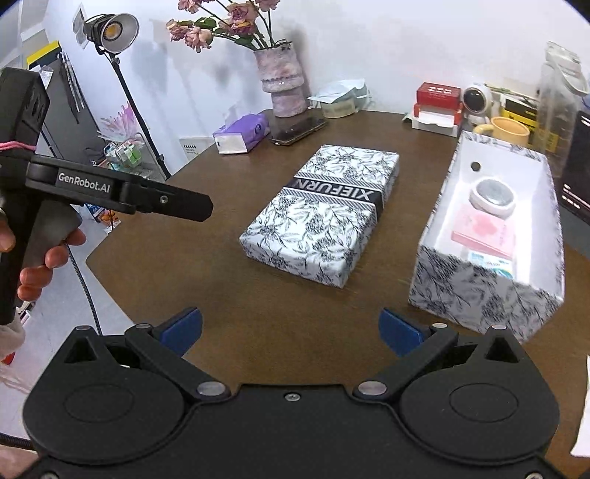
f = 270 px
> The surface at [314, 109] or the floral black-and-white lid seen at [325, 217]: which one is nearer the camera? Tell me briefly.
The floral black-and-white lid seen at [325, 217].
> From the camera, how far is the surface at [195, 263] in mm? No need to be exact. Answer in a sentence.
It's about 459 millimetres away.
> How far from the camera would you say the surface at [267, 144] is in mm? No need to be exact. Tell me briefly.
Somewhere near 739 millimetres.
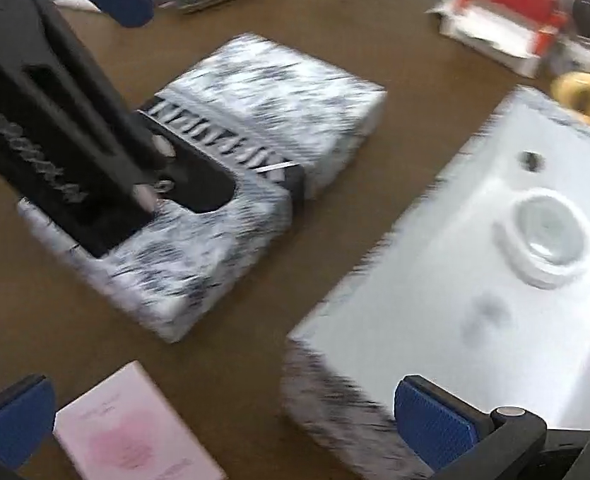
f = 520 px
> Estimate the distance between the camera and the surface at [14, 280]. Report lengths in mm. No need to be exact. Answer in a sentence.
It's roughly 359 millimetres from the lens.
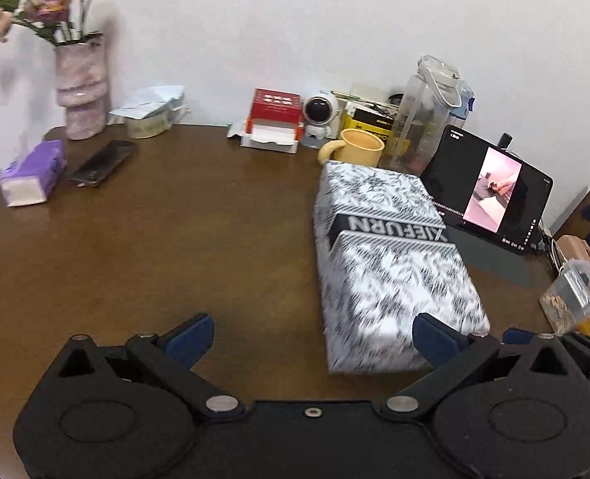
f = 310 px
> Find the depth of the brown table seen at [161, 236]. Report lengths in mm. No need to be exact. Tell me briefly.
427 millimetres from the camera.
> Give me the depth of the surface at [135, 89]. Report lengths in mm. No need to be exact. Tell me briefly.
About 607 millimetres.
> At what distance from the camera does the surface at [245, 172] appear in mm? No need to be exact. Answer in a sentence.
I'd estimate 576 millimetres.
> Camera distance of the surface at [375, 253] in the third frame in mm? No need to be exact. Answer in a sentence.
The camera is 329 millimetres from the surface at [375, 253] in the third frame.
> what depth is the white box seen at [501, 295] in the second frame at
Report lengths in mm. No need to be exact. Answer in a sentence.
That's 366 millimetres.
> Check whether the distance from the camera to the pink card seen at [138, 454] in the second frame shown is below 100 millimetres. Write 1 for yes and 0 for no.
0
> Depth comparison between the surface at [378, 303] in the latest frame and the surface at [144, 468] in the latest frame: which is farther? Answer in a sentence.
I think the surface at [378, 303] in the latest frame.
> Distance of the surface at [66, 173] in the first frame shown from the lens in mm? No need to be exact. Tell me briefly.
Somewhere near 141 millimetres.
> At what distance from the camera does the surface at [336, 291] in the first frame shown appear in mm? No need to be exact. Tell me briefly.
Around 368 millimetres.
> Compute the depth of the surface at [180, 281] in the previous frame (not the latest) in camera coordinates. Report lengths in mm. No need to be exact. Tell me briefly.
Estimated at 320 millimetres.
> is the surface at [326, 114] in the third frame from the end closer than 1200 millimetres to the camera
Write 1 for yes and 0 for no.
1
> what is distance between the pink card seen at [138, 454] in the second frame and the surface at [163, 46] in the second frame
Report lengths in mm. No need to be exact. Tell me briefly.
approx 440 millimetres
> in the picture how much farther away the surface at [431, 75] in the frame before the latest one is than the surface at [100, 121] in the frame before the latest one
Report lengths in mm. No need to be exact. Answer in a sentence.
It's 427 millimetres farther away.
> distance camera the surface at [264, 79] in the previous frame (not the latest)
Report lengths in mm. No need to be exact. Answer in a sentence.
It's about 444 millimetres away.
